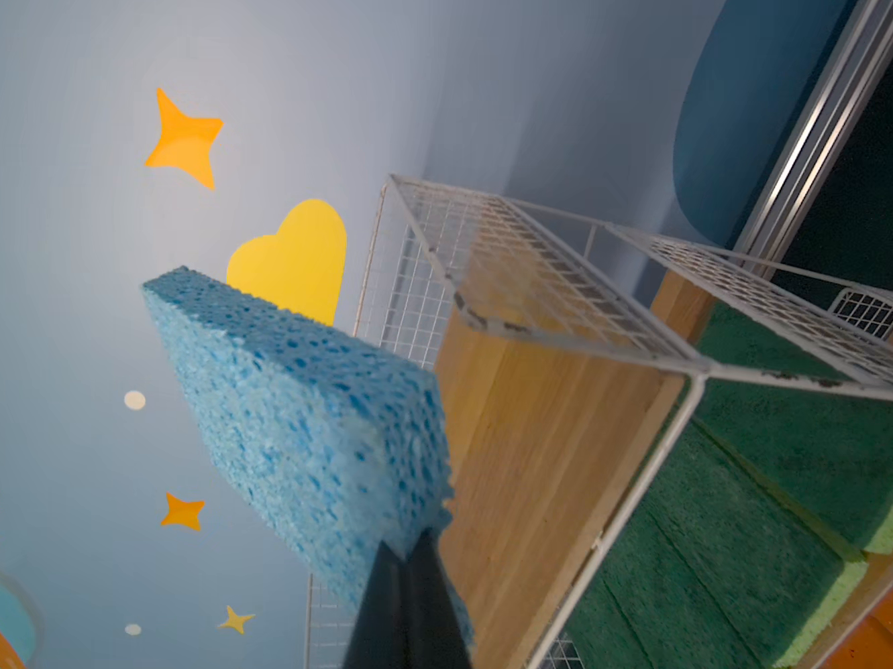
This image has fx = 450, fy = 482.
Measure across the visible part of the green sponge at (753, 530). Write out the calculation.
Real size ≈ 6.9 cm
Edge pixels: (708, 588), (782, 494)
Apparent size = √((782 − 708)² + (588 − 494)²) = 120 px
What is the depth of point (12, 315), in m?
0.415
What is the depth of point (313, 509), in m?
0.108
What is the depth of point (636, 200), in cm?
46.0
